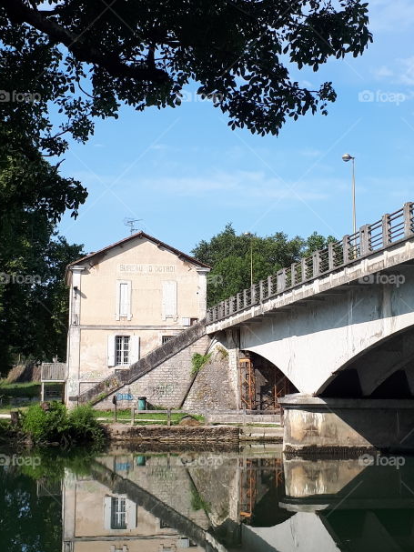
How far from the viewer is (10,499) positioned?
19428 mm

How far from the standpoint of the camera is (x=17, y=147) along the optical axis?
9.84m

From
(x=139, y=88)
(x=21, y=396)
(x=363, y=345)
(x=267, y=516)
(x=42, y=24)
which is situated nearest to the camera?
(x=42, y=24)

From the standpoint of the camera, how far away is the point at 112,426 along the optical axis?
31801 millimetres

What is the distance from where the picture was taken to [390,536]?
52.3ft

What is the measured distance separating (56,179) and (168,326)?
3195 cm

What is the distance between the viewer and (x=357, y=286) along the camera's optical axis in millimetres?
22804

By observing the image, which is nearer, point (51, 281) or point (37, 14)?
point (37, 14)

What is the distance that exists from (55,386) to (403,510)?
36.5 metres

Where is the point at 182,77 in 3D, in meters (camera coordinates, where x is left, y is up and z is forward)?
(0.26, 2.09, 8.59)

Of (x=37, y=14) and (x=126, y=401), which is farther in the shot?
(x=126, y=401)

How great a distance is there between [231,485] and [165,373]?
1563 centimetres

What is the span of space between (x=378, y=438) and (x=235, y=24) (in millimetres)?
22018

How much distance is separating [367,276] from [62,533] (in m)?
9.96

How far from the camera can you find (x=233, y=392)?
3760 cm

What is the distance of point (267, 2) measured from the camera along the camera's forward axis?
8281 mm

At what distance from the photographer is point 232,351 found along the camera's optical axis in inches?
1507

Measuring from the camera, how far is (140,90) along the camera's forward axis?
28.8 ft

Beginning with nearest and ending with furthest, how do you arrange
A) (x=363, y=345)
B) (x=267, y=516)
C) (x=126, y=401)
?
1. (x=267, y=516)
2. (x=363, y=345)
3. (x=126, y=401)

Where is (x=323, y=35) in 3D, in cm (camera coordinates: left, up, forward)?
(-117, 242, 823)

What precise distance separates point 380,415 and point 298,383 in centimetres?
287

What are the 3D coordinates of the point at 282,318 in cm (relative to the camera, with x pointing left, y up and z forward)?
(-278, -155, 3091)
